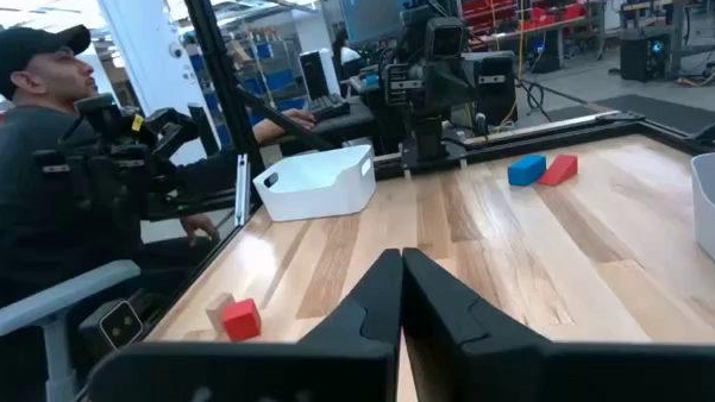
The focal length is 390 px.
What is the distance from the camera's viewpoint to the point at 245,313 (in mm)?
398

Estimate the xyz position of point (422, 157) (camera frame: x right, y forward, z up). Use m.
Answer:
(0.128, 0.750, 0.084)

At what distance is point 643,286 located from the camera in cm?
33.6

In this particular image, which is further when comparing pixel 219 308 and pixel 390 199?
pixel 390 199

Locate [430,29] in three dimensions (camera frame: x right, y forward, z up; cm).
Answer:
(10.2, 54.0, 24.2)

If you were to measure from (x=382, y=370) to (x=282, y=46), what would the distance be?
14.265 feet

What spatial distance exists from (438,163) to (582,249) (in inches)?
14.03

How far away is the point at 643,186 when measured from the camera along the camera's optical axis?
50.0 centimetres

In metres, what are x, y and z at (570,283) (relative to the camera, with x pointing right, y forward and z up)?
(0.203, 0.362, -0.079)

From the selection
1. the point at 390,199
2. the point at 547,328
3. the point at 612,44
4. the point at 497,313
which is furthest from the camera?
the point at 612,44

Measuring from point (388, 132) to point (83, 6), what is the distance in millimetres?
4279

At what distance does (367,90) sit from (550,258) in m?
0.81

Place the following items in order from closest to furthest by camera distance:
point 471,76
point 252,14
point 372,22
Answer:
point 471,76 → point 372,22 → point 252,14

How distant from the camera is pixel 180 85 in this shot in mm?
2520

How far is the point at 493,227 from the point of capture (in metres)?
0.50

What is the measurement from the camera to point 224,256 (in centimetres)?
61.2

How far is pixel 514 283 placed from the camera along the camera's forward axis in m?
0.38

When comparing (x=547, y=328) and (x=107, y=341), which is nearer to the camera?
(x=547, y=328)

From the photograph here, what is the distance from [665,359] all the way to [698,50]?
5559 mm

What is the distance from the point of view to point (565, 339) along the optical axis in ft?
0.99

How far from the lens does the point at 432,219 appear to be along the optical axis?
22.02 inches

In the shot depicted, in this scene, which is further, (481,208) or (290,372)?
(481,208)

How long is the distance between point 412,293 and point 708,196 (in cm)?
42.5
